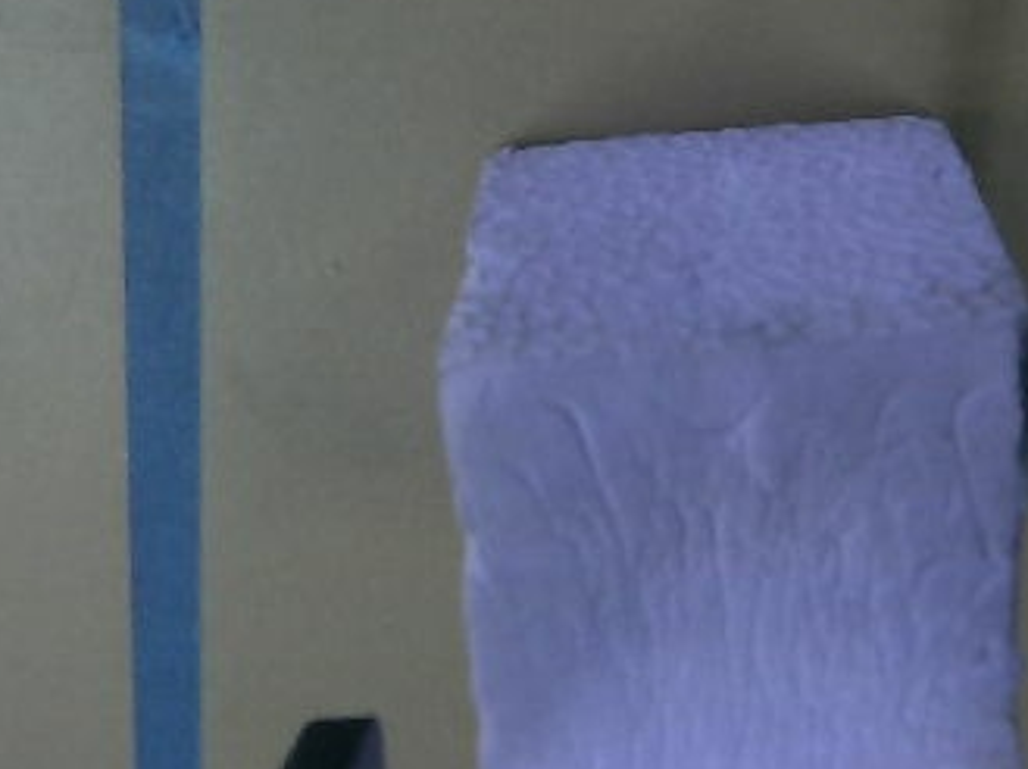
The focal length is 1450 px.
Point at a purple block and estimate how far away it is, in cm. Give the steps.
Pixel: (732, 345)
Edge pixels: (459, 509), (1020, 465)
Size in the image = √((1020 - 459)² + (509 - 465)²) = 563 px
Real size ≈ 5.5 cm
Distance = focal length × real size / size in the image = 1450 × 5.5 / 563 = 14.2 cm
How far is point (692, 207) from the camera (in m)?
0.165
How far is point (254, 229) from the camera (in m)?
0.191
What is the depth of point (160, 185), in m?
0.189
